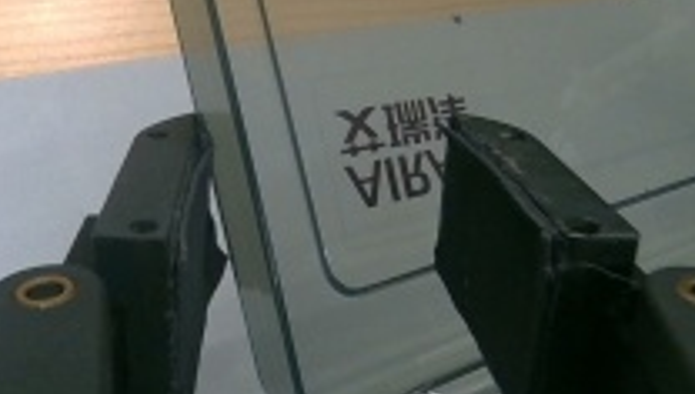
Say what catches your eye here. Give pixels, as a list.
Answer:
- lid (552, 18)

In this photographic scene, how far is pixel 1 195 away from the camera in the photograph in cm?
12.9

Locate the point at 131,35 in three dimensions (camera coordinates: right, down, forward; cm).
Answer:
(-5.9, -4.5, 19.2)

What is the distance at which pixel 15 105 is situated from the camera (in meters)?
0.141

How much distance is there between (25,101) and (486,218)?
0.100 metres

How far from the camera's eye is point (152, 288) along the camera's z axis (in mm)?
73

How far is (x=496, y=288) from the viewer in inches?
3.52

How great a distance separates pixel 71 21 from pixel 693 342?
0.169m

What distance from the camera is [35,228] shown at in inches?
5.04

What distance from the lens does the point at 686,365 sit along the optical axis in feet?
0.216

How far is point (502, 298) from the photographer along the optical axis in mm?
87

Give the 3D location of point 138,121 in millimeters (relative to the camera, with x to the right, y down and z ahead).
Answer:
(-45, -16, 150)

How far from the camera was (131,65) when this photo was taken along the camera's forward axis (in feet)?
0.520
